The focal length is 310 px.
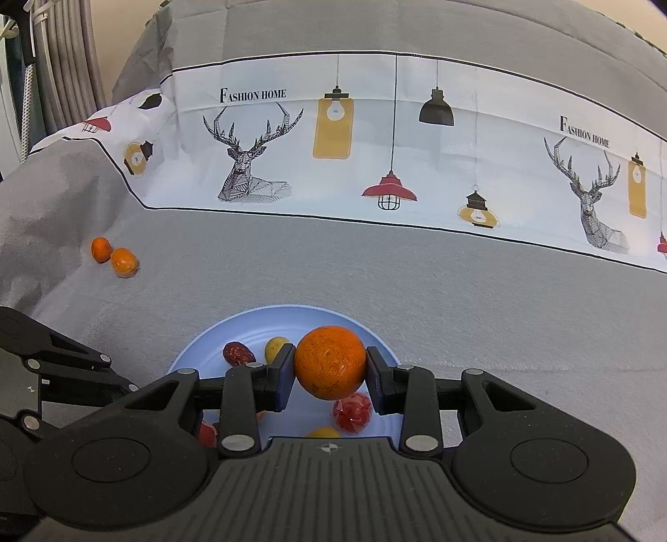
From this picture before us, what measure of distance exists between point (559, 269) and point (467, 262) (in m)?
0.147

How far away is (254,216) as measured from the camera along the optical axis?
0.448m

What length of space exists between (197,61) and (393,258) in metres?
0.527

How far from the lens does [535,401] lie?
0.216 ft

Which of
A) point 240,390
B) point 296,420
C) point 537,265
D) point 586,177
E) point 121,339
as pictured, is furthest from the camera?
point 586,177

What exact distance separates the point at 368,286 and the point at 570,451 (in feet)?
0.975

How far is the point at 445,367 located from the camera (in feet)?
0.856

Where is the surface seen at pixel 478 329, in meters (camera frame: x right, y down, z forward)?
(0.151, 0.051, 0.290)

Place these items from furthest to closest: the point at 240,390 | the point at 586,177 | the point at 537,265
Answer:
the point at 586,177 → the point at 537,265 → the point at 240,390

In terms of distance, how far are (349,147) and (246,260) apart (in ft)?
0.833

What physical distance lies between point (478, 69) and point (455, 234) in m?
0.302

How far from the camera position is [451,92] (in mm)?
421

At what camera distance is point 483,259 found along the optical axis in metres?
0.365

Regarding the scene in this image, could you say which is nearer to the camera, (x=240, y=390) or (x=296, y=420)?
(x=240, y=390)

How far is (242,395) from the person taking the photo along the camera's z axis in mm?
81

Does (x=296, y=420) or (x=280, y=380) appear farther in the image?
(x=296, y=420)

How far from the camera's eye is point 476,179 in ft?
1.455

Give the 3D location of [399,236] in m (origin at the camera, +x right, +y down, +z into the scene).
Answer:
(0.091, -0.055, 0.402)

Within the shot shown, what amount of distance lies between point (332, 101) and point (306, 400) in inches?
18.08

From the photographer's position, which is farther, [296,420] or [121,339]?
[121,339]

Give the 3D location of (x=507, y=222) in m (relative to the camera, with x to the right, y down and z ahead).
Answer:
(0.271, -0.085, 0.417)

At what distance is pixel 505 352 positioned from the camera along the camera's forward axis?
26.7 centimetres

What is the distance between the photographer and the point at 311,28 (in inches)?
16.57
